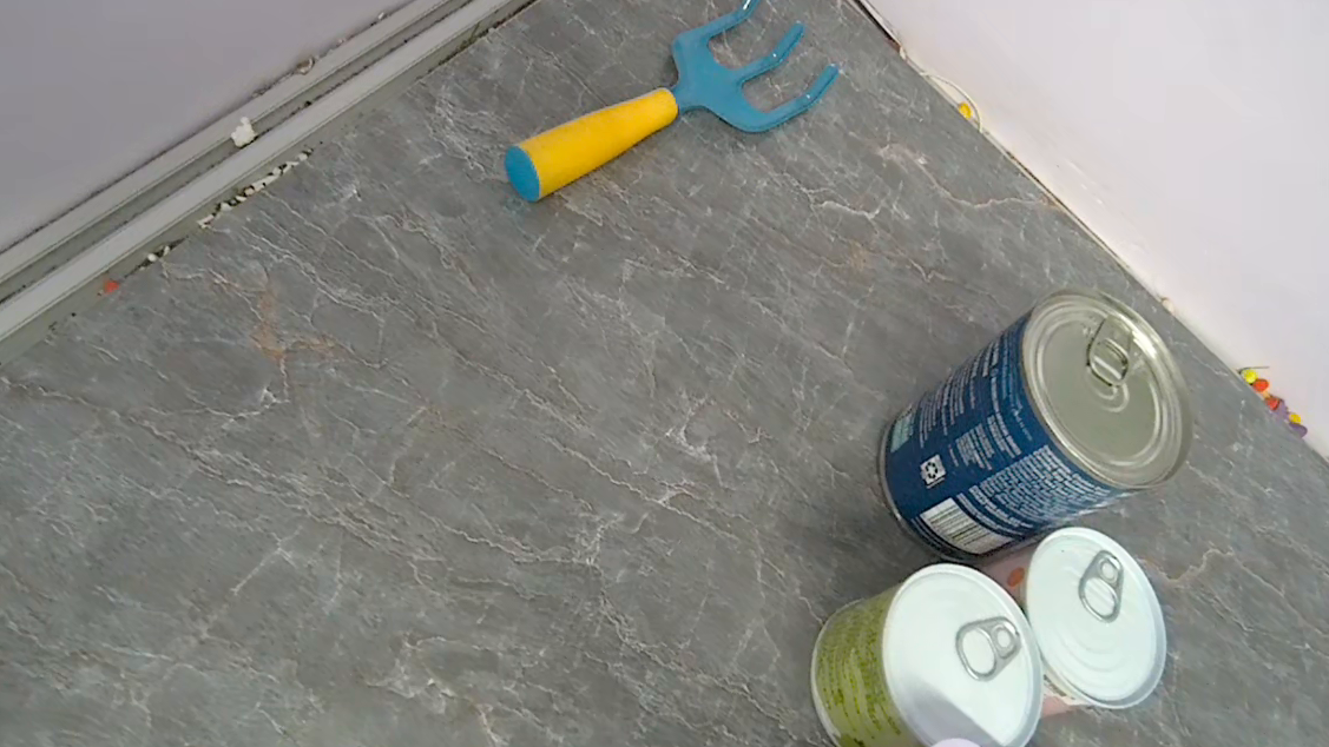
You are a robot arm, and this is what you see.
- Tell me the width of the tall can at (1057, 423) in the real world. Report lengths in cm.
- Maybe 7.7 cm.
